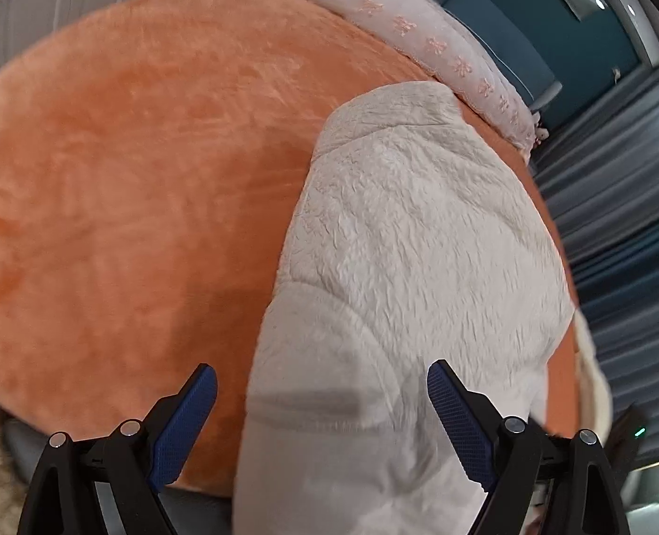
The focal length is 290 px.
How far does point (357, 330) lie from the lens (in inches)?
5.51

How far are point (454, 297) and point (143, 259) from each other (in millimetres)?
207

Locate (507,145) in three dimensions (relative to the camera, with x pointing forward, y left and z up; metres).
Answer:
(1.225, -0.930, 0.656)

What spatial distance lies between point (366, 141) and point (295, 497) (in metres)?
0.228

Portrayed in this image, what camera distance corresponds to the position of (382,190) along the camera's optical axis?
18.0 cm

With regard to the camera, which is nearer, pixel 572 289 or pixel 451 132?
pixel 451 132

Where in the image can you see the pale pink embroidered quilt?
[439, 43]

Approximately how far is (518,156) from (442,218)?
5.176 ft

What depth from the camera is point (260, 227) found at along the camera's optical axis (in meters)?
0.242

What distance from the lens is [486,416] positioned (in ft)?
0.233

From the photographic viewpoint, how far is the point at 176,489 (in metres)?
0.129

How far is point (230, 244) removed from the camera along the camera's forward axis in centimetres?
22.0

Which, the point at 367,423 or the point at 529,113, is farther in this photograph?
the point at 529,113

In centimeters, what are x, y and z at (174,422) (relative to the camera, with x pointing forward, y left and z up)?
(6.8, 4.6, -4.5)

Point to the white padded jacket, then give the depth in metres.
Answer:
(406, 264), 0.159 metres

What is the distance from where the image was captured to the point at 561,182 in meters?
1.519

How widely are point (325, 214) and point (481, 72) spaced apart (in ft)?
4.310

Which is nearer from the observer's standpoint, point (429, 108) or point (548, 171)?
point (429, 108)

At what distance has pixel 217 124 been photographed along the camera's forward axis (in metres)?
0.267

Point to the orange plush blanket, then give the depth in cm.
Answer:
[124,170], 19.0 cm
